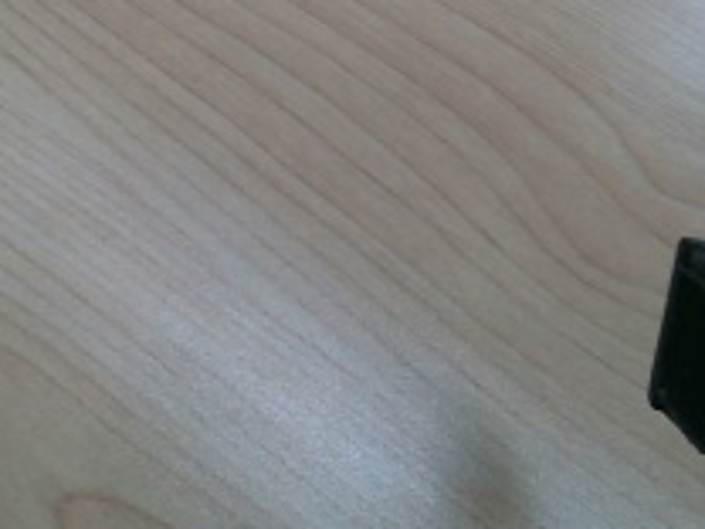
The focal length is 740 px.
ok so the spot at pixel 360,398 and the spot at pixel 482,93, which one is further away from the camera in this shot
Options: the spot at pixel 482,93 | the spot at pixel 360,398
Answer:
the spot at pixel 482,93
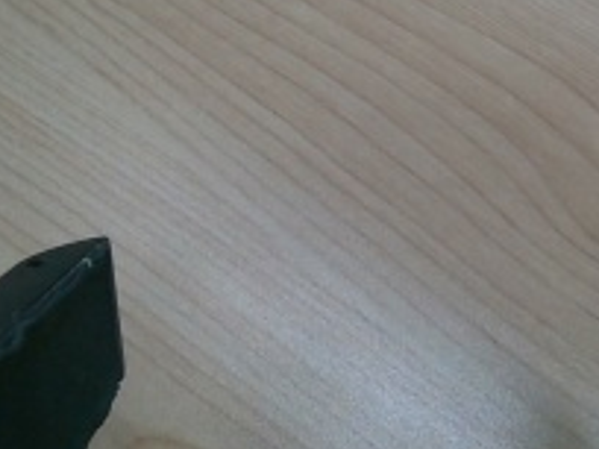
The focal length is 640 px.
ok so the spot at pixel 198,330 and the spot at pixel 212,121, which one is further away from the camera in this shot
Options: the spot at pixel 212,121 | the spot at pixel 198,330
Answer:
the spot at pixel 212,121
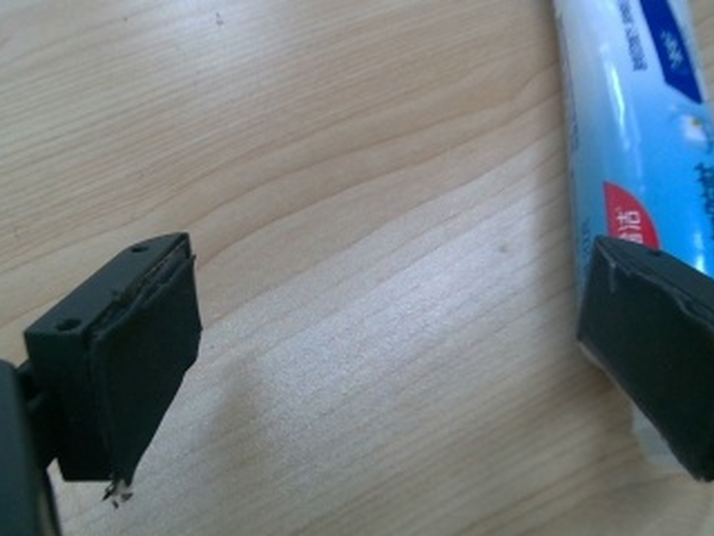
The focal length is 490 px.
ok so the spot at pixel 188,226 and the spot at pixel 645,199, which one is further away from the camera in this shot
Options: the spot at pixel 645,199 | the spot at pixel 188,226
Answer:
the spot at pixel 188,226
